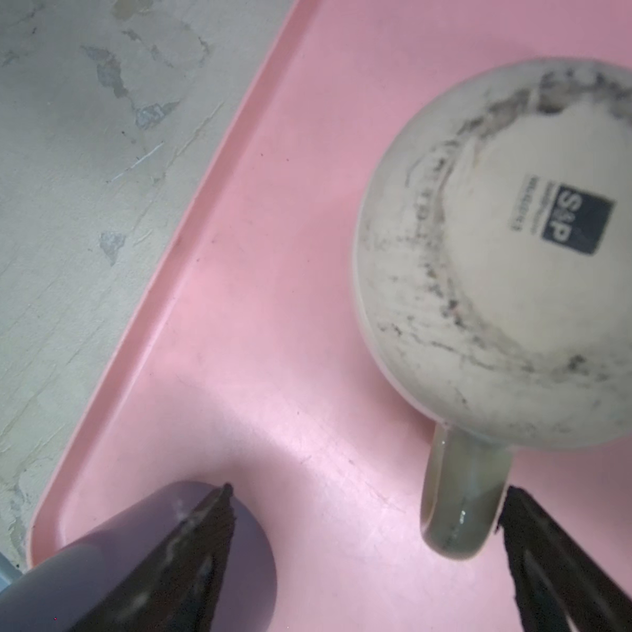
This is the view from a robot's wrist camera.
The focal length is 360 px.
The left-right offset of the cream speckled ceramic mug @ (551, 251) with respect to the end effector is 36 millimeters right.
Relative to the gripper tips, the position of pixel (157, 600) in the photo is lower.
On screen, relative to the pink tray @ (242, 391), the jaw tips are lower.
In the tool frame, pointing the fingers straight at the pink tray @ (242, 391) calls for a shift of 60 millimeters left and 25 millimeters down.
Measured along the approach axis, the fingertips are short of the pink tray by 79 millimeters.
